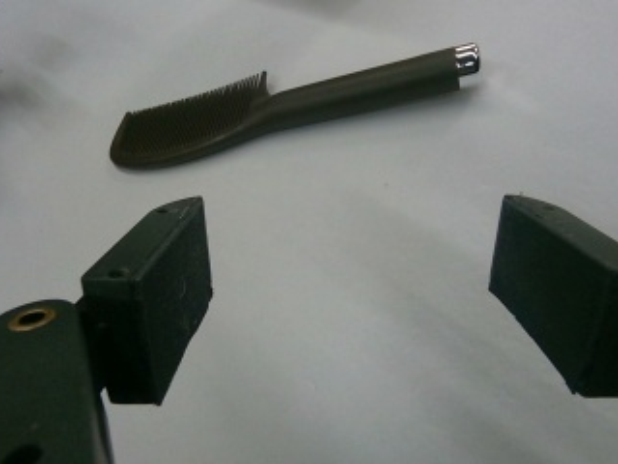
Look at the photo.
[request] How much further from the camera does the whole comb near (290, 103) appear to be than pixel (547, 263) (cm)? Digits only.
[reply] 12.9
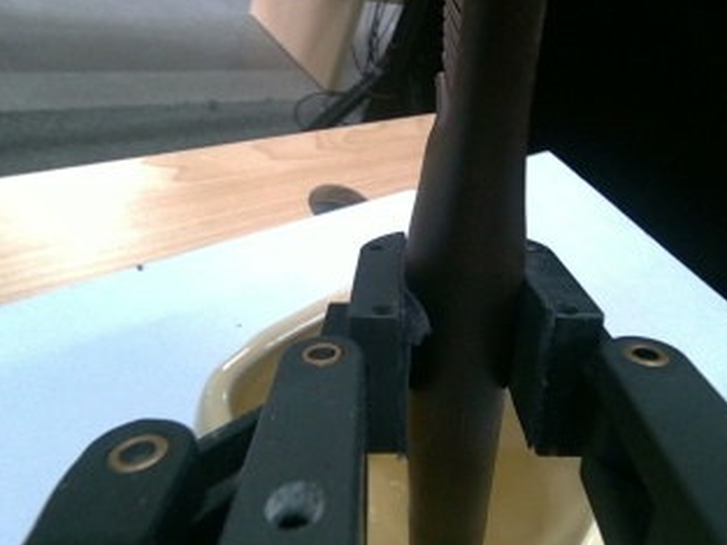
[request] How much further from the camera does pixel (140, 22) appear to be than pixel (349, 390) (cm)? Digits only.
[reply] 172.8
